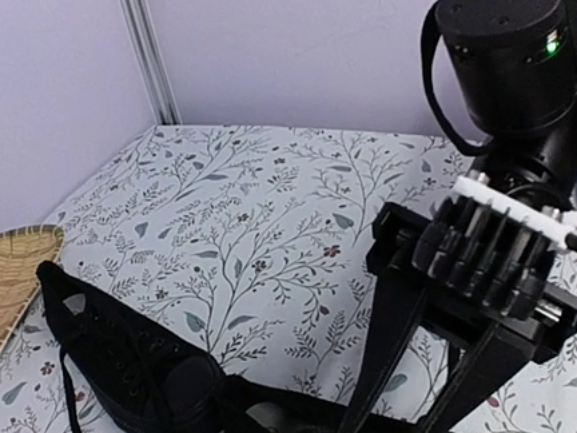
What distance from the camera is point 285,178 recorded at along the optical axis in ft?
1.930

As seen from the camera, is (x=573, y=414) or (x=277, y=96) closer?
(x=573, y=414)

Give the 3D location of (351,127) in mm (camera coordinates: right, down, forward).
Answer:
(102, -144, 722)

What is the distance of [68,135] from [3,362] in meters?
0.384

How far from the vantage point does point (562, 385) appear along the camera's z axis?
290 millimetres

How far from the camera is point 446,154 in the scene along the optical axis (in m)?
0.578

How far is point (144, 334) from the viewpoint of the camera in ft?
1.158

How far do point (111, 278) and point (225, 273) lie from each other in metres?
0.138

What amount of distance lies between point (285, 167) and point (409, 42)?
0.824ft

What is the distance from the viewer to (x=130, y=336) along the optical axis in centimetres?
33.7

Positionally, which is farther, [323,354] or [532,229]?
[323,354]

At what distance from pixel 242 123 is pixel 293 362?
53.9cm

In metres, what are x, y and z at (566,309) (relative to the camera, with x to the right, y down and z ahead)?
(0.115, 0.038, 0.161)

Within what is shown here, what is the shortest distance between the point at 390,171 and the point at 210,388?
365 mm

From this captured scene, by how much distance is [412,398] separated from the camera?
1.031 feet

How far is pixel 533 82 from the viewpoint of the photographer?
0.159 meters

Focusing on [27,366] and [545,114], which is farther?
[27,366]

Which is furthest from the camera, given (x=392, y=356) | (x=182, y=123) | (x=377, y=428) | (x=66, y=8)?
(x=182, y=123)

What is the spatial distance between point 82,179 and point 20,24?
271 millimetres

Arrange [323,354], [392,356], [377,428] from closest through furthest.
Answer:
[392,356], [377,428], [323,354]

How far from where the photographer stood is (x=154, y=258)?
0.502m

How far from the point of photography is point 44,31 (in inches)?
22.89

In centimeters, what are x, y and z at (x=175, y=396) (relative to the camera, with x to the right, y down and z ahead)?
(-8.1, 12.7, 30.0)
